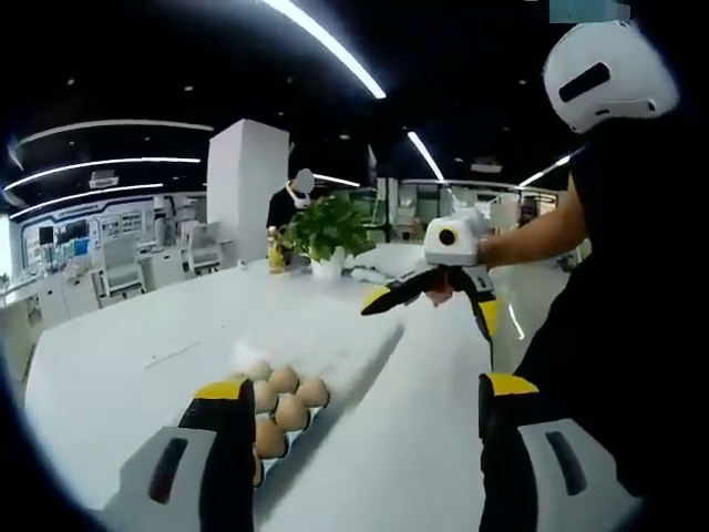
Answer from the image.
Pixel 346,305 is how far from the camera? 657 mm
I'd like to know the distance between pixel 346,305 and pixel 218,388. 578 mm
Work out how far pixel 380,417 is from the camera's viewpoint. 266 mm
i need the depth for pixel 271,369 316 mm
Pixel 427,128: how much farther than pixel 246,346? 3089 mm
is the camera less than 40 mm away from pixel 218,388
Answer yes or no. No
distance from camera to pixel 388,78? 2180 mm
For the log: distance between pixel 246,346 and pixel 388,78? 3146 mm
